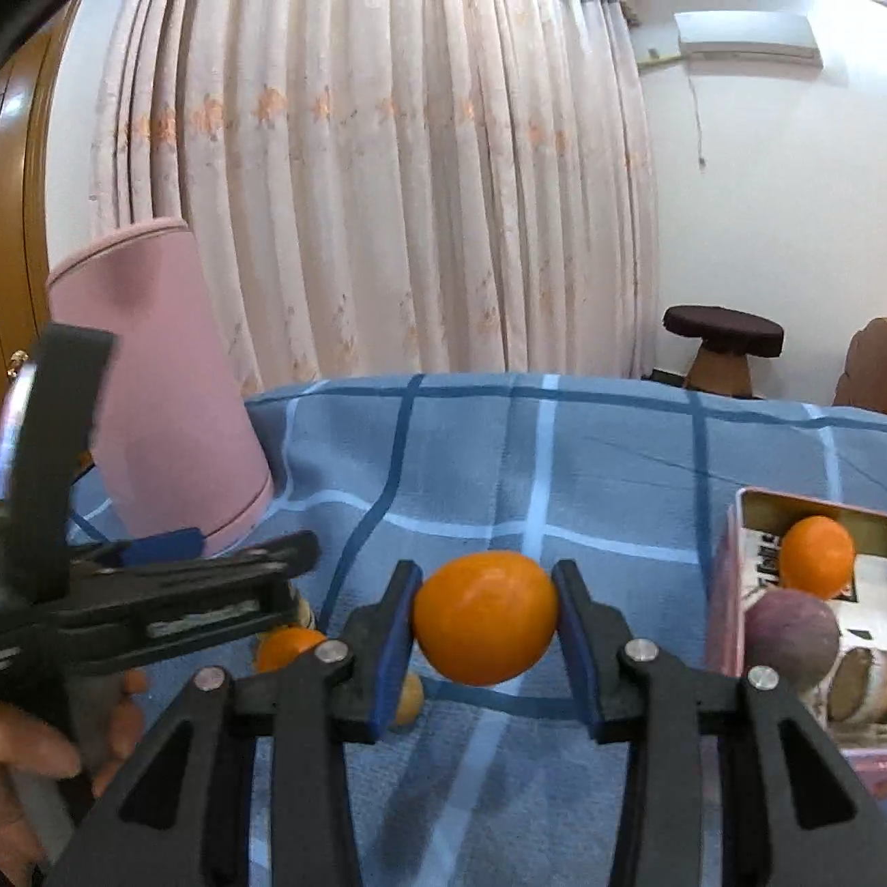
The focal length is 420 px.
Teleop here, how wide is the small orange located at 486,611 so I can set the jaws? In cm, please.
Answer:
3.7 cm
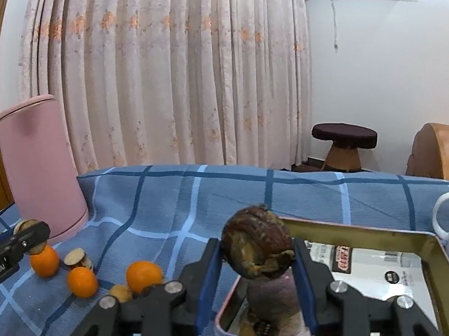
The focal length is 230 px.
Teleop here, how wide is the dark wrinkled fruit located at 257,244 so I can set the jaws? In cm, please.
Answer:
3.7 cm
